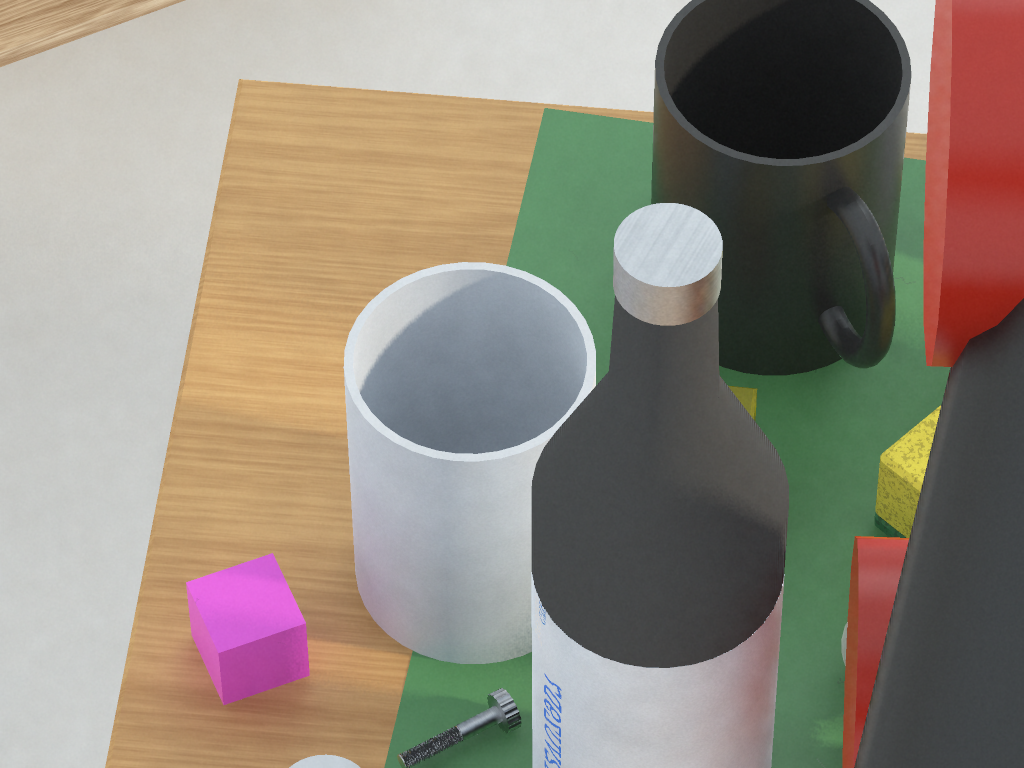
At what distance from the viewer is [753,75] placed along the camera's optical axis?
1.635 meters

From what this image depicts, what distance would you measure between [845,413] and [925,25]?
1329mm

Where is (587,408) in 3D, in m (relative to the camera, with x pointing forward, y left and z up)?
(1.347, -0.022, -0.007)

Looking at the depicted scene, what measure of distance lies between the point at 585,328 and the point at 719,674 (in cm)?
15.9

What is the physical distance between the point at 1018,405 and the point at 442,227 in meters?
0.722

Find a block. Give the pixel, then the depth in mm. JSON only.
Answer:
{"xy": [248, 628], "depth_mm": 1535}

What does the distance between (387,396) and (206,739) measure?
12.8 cm

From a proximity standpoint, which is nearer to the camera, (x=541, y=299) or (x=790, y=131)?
(x=541, y=299)

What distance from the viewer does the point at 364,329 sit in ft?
4.951

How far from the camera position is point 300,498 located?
1605mm

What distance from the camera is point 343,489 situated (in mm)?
1607

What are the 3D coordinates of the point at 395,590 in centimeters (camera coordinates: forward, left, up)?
(154.4, 3.9, -6.8)

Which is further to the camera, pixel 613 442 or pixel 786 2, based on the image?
pixel 786 2

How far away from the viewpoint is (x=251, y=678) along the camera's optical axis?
1.548m

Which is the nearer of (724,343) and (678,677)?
(678,677)

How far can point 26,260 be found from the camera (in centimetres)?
281.5

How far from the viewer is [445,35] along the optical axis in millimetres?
2924

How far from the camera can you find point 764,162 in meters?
1.547
